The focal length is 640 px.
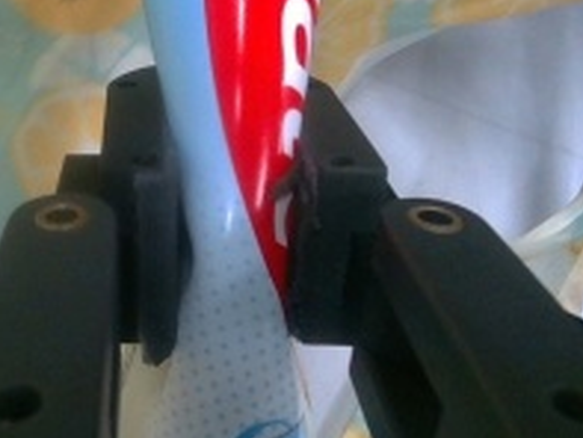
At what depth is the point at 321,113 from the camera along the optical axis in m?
0.10

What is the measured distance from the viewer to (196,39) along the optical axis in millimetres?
88

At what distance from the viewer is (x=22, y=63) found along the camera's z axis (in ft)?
0.62

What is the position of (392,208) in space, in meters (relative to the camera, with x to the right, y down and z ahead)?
(0.012, -0.001, 0.087)

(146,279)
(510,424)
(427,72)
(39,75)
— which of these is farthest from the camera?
(427,72)

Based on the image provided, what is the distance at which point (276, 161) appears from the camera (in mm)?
95

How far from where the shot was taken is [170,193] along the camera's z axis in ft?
0.28

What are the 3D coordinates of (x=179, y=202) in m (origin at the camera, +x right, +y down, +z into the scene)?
(-0.016, -0.002, 0.092)

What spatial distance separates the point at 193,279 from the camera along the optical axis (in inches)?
3.62

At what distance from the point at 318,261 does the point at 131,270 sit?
26 millimetres

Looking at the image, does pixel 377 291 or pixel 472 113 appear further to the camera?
pixel 472 113

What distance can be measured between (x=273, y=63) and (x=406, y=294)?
38mm

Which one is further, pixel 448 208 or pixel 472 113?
pixel 472 113

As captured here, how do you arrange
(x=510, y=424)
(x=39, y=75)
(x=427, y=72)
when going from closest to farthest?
(x=510, y=424) < (x=39, y=75) < (x=427, y=72)

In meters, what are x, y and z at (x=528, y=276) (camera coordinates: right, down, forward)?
(0.025, 0.006, 0.076)

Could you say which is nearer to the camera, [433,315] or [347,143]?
[433,315]

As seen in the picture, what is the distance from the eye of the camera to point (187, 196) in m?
0.09

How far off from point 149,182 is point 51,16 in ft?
0.47

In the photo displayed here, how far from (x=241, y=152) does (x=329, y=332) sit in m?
0.03

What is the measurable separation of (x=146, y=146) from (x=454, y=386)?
4.9 cm

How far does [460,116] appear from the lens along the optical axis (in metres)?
0.24

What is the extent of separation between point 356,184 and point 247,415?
0.117 feet

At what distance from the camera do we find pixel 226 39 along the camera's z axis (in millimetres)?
89
